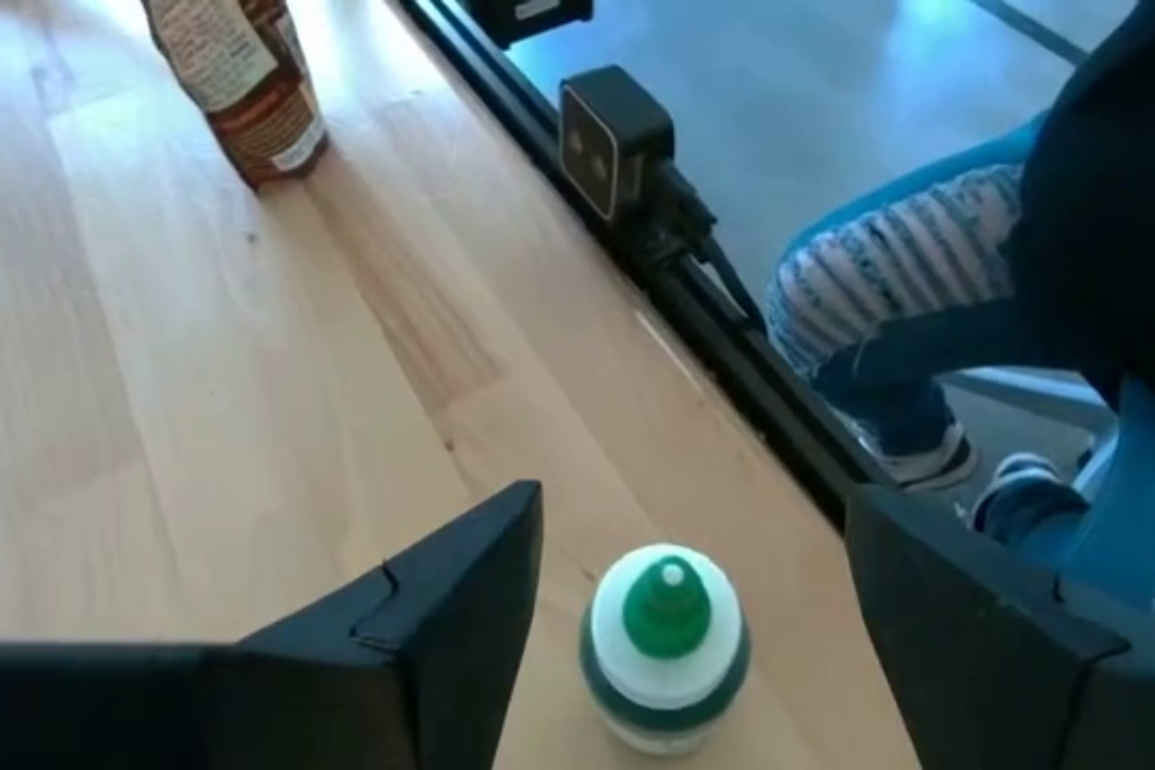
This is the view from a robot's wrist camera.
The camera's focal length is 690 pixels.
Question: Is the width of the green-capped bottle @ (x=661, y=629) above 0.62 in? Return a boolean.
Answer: True

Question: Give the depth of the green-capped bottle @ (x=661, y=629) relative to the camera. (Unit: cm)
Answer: Approximately 11.7 cm

